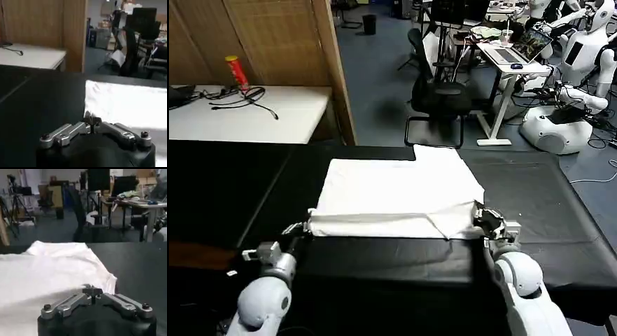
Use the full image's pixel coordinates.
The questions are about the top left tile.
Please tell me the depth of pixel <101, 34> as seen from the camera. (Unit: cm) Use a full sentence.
Pixel <101, 34> lies at roughly 619.0 cm from the camera.

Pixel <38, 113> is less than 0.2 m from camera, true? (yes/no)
No

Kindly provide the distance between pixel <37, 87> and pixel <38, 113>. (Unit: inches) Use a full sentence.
distance from pixel <37, 87> to pixel <38, 113> is roughly 5.6 in

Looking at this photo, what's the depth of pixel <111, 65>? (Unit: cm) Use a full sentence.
Pixel <111, 65> appears at a camera distance of 400.6 cm.

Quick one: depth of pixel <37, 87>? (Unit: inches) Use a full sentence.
Seen from the camera, pixel <37, 87> lies at a depth of 18.3 in.

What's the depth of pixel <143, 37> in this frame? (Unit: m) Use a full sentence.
Measured from the camera, pixel <143, 37> is 2.394 m away.

